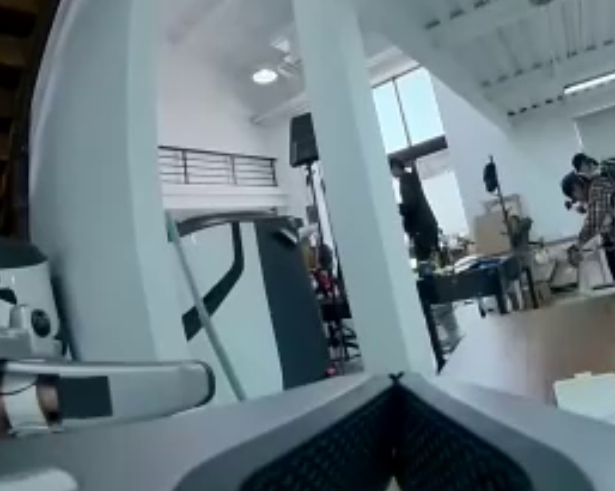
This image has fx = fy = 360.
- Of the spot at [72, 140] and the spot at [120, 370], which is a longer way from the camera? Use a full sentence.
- Between the spot at [72, 140] and the spot at [120, 370], the object deeper in the scene is the spot at [72, 140].
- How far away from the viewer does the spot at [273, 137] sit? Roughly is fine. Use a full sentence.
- The distance from the camera to the spot at [273, 137] is 8.1 metres.
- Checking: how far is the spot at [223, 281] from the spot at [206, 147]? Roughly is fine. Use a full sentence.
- As the crow flies, the spot at [223, 281] to the spot at [206, 147] is 6.7 metres.
